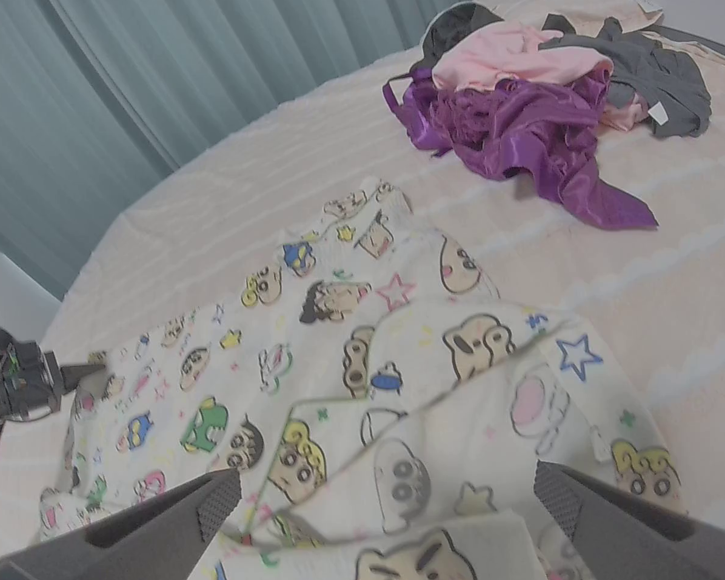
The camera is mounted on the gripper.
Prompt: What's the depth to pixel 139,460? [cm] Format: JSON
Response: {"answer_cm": 23.9}

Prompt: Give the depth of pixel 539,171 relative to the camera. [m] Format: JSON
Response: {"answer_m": 0.233}

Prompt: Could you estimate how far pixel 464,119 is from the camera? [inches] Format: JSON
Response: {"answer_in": 12.0}

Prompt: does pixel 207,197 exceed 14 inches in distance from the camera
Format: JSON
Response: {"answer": true}

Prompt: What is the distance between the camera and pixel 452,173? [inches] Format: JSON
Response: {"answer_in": 12.9}

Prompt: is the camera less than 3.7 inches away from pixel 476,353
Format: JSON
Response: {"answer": false}

